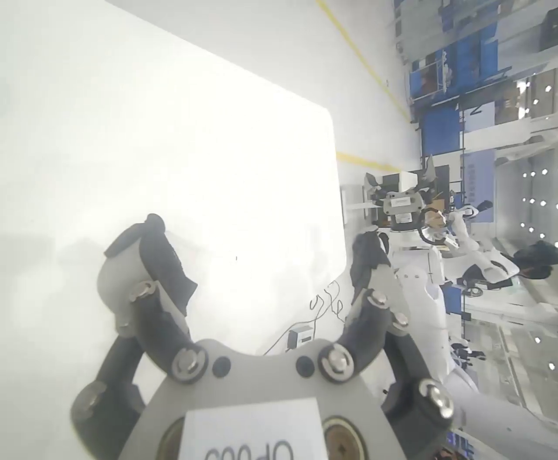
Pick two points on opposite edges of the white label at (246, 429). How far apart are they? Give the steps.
Real size ≈ 3.4 cm
Edge pixels: (182, 429), (322, 429)
Size in the image = 322 − 182 = 140 px
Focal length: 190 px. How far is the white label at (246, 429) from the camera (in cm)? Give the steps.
Depth = focal length × real size ÷ size in the image = 190 × 3.4 ÷ 140 = 4.6 cm
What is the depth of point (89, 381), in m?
0.232
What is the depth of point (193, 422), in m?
0.047
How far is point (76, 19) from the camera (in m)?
0.233
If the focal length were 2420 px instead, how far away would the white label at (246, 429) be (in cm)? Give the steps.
Depth = focal length × real size ÷ size in the image = 2420 × 3.4 ÷ 140 = 58.8 cm
